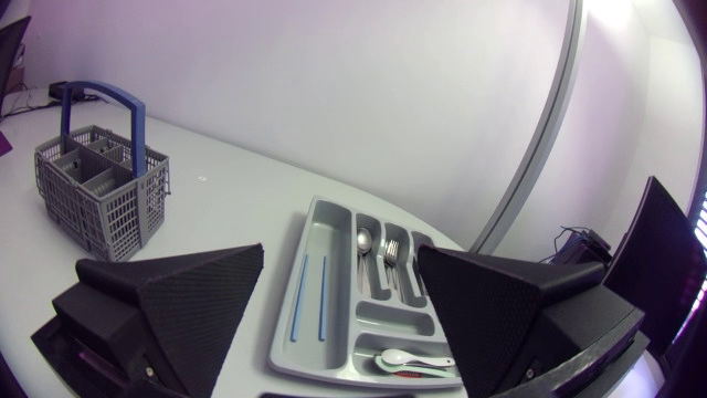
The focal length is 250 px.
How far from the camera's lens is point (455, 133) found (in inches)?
29.78

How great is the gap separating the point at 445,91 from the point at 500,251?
736 mm

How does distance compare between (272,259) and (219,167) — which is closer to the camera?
(272,259)

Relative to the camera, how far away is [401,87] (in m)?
0.699

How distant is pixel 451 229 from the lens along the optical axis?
0.906 meters

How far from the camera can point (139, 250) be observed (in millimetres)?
267

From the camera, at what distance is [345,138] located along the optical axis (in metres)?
0.764

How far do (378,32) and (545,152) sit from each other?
58.0 cm

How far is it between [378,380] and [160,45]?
1.053m

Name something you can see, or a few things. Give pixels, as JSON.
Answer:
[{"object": "organizer", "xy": [289, 338]}]

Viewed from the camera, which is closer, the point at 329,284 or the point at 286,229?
the point at 329,284

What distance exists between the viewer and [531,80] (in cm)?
67.1

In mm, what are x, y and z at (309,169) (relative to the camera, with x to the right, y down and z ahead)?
(-108, -53, 802)

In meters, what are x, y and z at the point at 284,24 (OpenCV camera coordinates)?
(-0.173, -0.474, 0.614)

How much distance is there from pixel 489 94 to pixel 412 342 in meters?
0.776

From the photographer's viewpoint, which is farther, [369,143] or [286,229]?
[369,143]

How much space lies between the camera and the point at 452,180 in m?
0.826

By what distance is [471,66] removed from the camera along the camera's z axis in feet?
2.181
